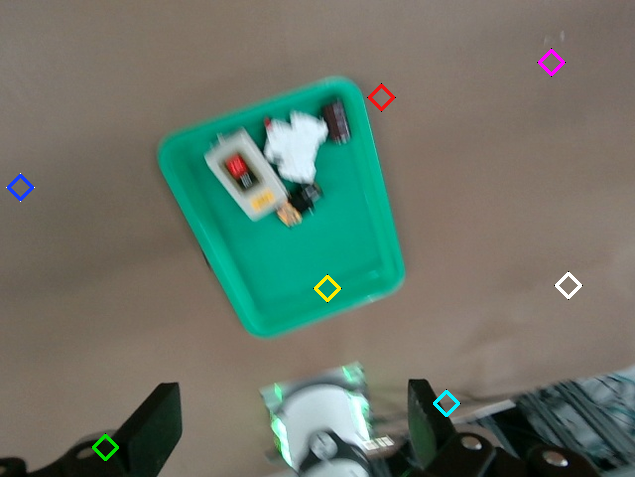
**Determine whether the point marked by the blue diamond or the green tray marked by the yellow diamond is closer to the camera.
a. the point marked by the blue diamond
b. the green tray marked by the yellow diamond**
a

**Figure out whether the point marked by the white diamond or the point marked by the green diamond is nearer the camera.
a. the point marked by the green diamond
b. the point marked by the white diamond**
a

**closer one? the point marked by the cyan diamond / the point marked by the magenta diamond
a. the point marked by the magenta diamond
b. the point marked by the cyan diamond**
a

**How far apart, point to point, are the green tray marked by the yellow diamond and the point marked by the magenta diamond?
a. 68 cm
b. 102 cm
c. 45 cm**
c

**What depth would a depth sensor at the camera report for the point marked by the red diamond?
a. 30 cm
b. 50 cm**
b

